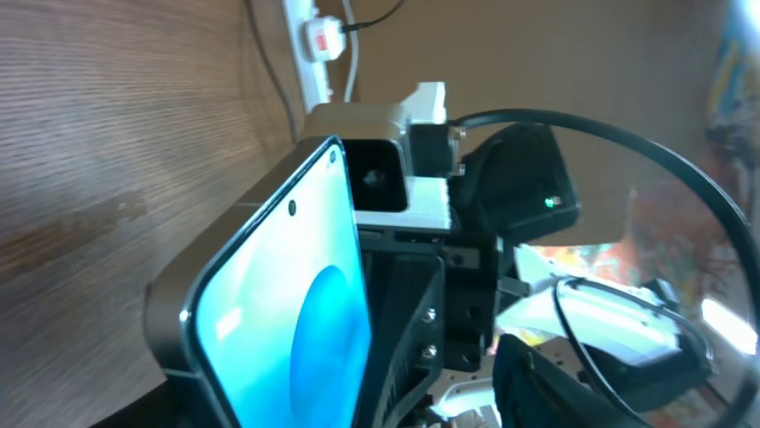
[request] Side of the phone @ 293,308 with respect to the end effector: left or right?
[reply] Left
